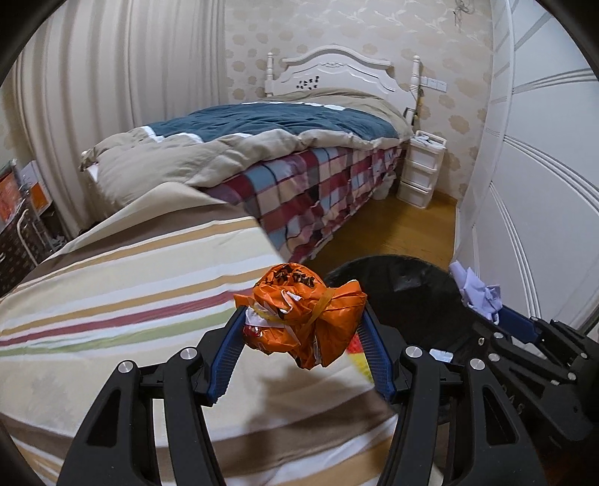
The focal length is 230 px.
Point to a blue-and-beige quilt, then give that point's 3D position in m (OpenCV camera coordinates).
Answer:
[262,131], at (-0.089, -0.280, 0.479)

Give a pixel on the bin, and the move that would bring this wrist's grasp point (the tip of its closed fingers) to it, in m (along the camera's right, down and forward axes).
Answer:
(389, 277), offset (0.147, 0.008, 0.226)

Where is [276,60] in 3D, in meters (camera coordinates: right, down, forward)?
(-0.259, -2.069, 1.836)

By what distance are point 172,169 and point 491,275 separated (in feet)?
2.850

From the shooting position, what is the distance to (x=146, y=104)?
1.277m

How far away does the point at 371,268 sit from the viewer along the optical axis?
1.161 ft

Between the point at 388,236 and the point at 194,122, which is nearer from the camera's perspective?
the point at 194,122

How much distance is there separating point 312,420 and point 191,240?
0.231 metres

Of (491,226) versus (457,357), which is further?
(491,226)

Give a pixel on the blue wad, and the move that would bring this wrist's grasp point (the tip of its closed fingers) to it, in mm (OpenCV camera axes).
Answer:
(477,292), offset (139, -3, 8)

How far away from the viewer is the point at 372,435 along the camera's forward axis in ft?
0.357

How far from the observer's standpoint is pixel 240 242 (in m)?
0.256

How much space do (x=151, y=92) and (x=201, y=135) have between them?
5.062ft

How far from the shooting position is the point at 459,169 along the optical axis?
5.097 feet

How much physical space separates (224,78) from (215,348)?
2645 millimetres

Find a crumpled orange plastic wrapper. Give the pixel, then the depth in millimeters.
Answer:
(303,314), 93 millimeters

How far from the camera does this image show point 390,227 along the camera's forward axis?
1421mm

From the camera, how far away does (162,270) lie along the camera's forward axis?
0.714 feet

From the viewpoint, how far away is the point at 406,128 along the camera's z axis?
1329 mm

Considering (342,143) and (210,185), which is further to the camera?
(342,143)

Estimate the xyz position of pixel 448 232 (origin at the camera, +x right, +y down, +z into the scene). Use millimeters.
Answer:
(1073, -135, 1417)
